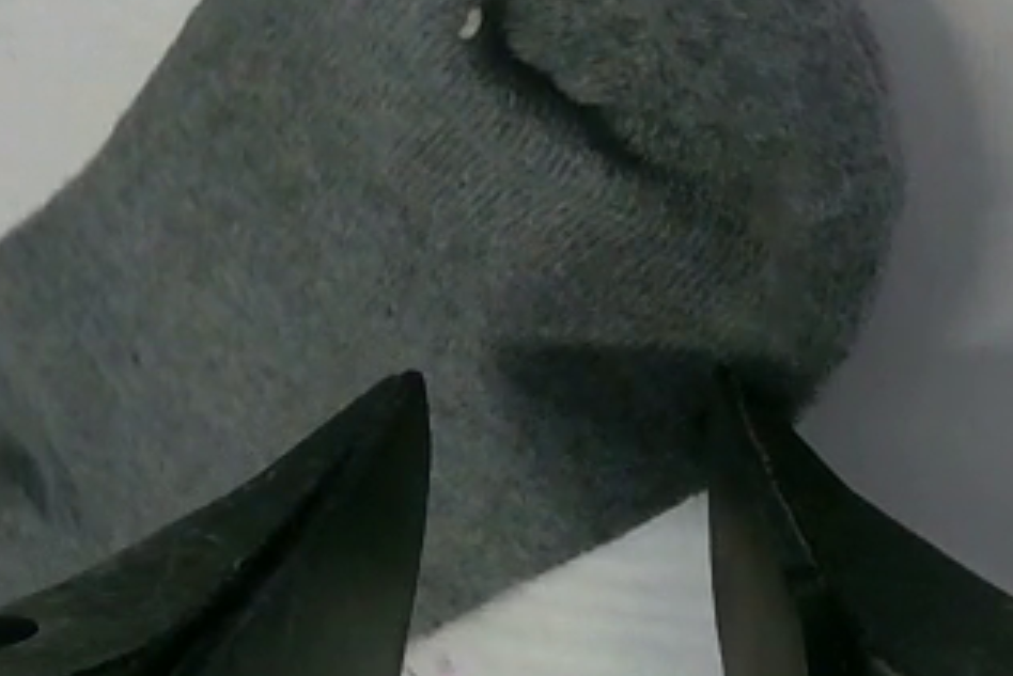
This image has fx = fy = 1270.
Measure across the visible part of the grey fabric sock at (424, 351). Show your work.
True size ≈ 9.2 cm
Endpoints: (141, 95), (623, 531)
Apparent size = √((623 − 141)² + (531 − 95)²) = 650 px
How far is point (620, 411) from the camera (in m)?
0.156
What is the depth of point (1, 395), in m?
0.211
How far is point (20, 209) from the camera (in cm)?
20.2
